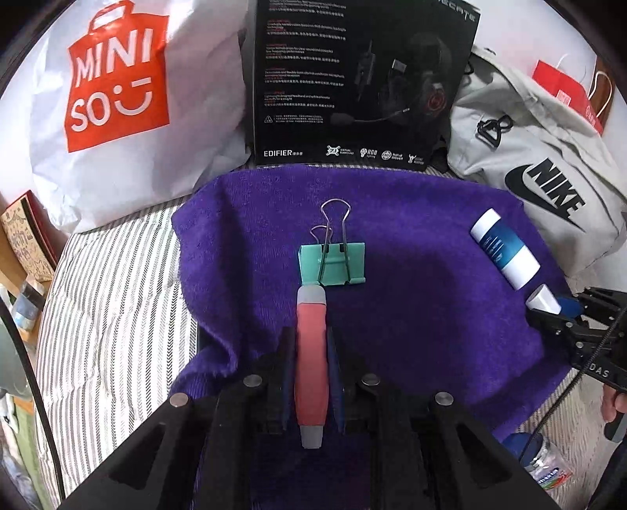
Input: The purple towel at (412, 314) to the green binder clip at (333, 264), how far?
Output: 6.2 cm
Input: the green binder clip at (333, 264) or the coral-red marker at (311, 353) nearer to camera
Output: The coral-red marker
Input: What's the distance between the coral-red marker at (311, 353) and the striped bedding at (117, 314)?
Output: 14.4 cm
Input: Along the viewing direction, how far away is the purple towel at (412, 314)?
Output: 14.9 cm
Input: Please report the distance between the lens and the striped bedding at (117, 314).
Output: 13.4 cm
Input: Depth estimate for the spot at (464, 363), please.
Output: 13.1 cm
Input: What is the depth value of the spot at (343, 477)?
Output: 9.2 cm
